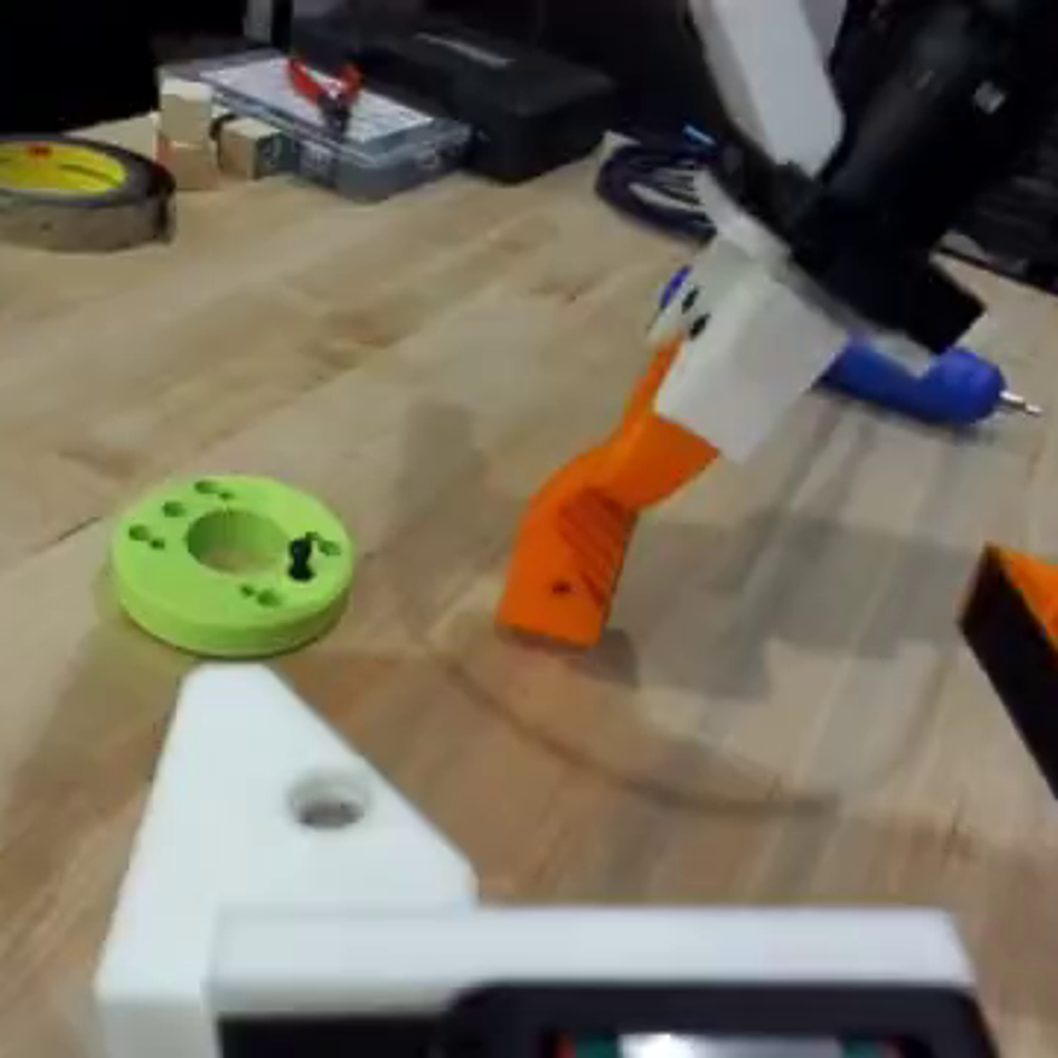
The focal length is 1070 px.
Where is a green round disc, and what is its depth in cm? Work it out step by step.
Position in the image: (218, 586)
Edges: (113, 567), (351, 567)
Span in the image = 351 - 113 = 238 px
Actual span: about 8.4 cm
Depth = focal length * actual span / span in the image = 1070 * 8.4 / 238 = 37.8 cm
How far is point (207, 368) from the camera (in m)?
0.53
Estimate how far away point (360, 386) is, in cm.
54.4
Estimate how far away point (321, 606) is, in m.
0.39
